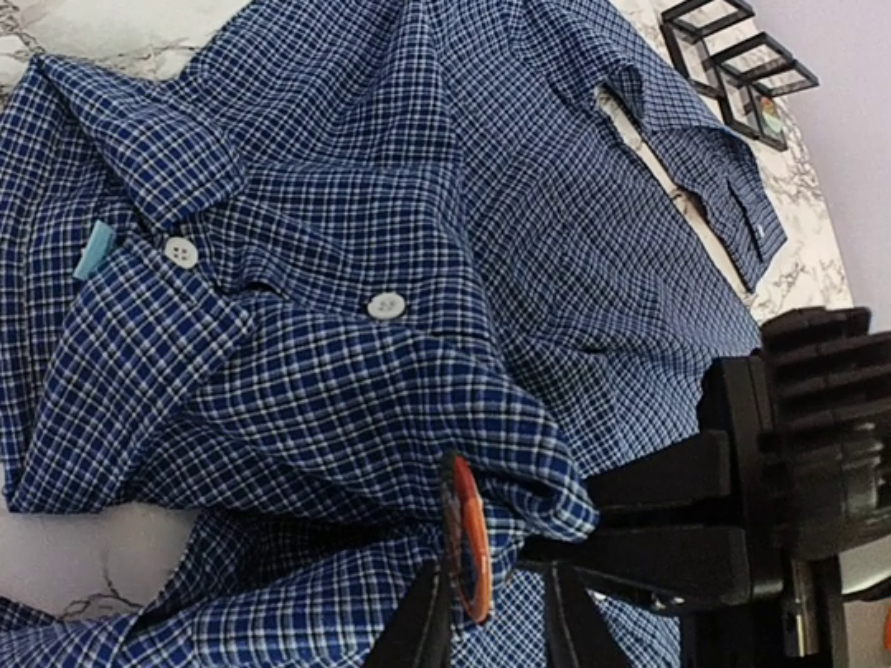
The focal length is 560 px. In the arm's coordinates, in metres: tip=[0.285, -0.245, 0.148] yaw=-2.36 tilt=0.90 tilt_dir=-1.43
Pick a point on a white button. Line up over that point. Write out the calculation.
White button: pixel (179, 248)
Where the gripper would land: (375, 539)
Offset right in the picture ≈ -0.053 m
Offset up in the picture ≈ 0.085 m
Picture right, in the arm's axes = (cos(yaw), sin(yaw)) = (cos(-2.36), sin(-2.36)) = (-0.710, -0.704)
Picture up, in the arm's axes = (-sin(yaw), cos(yaw)) = (0.704, -0.710)
Move = offset right × picture right + offset up × picture up = -0.053 × (-0.710, -0.704) + 0.085 × (0.704, -0.710) = (0.097, -0.023) m
Target = tip + move = (0.285, -0.245) + (0.097, -0.023) = (0.382, -0.268) m
Length of the move = √(0.097² + (-0.023)²) = 0.100 m
Lined up to begin with (within 0.02 m)? 0.100 ≥ 0.02, so no
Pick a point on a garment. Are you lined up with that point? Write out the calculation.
Garment: pixel (391, 129)
Where the gripper would land: (375, 539)
Offset right in the picture ≈ 0.028 m
Offset up in the picture ≈ 0.158 m
Picture right, in the arm's axes = (cos(yaw), sin(yaw)) = (cos(-2.36), sin(-2.36)) = (-0.710, -0.704)
Picture up, in the arm's axes = (-sin(yaw), cos(yaw)) = (0.704, -0.710)
Move = offset right × picture right + offset up × picture up = 0.028 × (-0.710, -0.704) + 0.158 × (0.704, -0.710) = (0.091, -0.132) m
Target = tip + move = (0.285, -0.245) + (0.091, -0.132) = (0.376, -0.377) m
Length of the move = √(0.091² + (-0.132)²) = 0.160 m
Lined up (within 0.02 m)? 0.160 ≥ 0.02, so no
